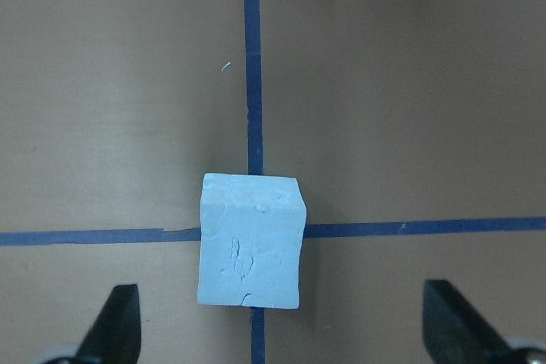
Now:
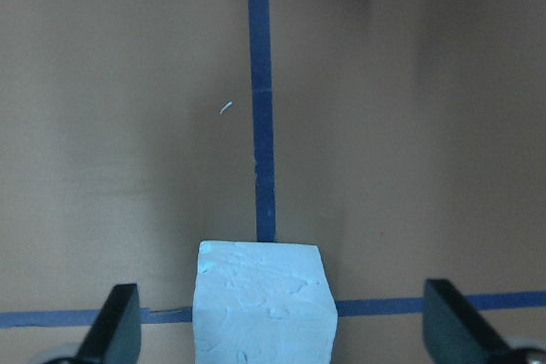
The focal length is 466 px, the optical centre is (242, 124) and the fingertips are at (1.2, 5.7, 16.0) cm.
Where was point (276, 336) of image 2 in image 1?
[261, 227]
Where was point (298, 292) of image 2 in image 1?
[278, 199]
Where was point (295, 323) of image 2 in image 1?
[274, 216]
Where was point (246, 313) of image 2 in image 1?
[239, 208]
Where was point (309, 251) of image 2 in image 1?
[288, 180]
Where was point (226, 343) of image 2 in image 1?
[224, 231]
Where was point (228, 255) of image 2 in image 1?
[226, 181]
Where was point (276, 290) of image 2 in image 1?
[261, 197]
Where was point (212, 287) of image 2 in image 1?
[214, 194]
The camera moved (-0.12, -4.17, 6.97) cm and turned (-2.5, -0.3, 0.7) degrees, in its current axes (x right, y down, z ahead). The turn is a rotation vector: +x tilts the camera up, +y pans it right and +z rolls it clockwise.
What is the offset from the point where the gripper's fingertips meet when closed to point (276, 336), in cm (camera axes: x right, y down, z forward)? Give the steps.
Same point in image 1: (261, 227)
Lens distortion: small
With the camera's turn undone = (261, 227) rotated by (2.5, 0.3, -0.7) degrees = (264, 206)
Parallax in y = 206 − 336 = -130 px
Pixels from centre = 206 − 124 = 82 px
Depth = (focal length × move down − pixels from centre × move ahead) / parallax = (466 × (-4.17) − 82 × 6.97) / (-130) = (-1943.22 − 571.54) / (-130) = -2514.76 / (-130) = 19.3 cm
Right of the camera = (x − centre x) × depth / focal length = (276 − 242) × 19.3 / 466 = 1.4 cm
Down from the camera = (y − centre y) × depth / focal length = (336 − 124) × 19.3 / 466 = 8.8 cm
Offset = (right, down, depth) − fingertips = (1.4, 8.8, 19.3) − (1.2, 5.7, 16.0) = (0.2, 3.1, 3.3) cm
If I closed now, would that point be between the fingertips? no
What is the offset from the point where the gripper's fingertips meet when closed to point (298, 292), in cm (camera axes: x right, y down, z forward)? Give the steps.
Same point in image 1: (278, 199)
Lens distortion: small
With the camera's turn undone = (278, 199) rotated by (2.5, 0.3, -0.7) degrees = (281, 178)
Parallax in y = 178 − 292 = -114 px
Pixels from centre = 178 − 124 = 54 px
Depth = (focal length × move down − pixels from centre × move ahead) / parallax = (466 × (-4.17) − 54 × 6.97) / (-114) = (-1943.22 − 376.38) / (-114) = -2319.6 / (-114) = 20.3 cm
Right of the camera = (x − centre x) × depth / focal length = (298 − 242) × 20.3 / 466 = 2.4 cm
Down from the camera = (y − centre y) × depth / focal length = (292 − 124) × 20.3 / 466 = 7.3 cm
Offset = (right, down, depth) − fingertips = (2.4, 7.3, 20.3) − (1.2, 5.7, 16.0) = (1.2, 1.6, 4.3) cm
If I closed now, would that point be between the fingertips? no
